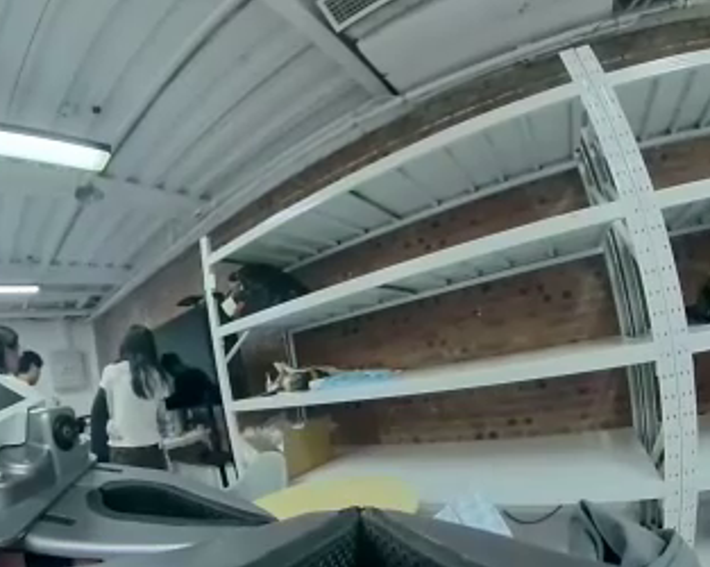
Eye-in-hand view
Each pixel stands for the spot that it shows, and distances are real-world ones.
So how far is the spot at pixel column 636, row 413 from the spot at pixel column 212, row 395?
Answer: 2.56 m
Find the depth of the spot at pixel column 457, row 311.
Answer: 1.79 m
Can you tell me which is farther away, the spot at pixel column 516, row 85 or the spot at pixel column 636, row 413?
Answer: the spot at pixel column 516, row 85
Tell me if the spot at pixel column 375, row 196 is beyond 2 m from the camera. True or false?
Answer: false
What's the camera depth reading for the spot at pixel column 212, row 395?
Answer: 2.28 m
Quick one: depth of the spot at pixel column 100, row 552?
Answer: 0.08 m
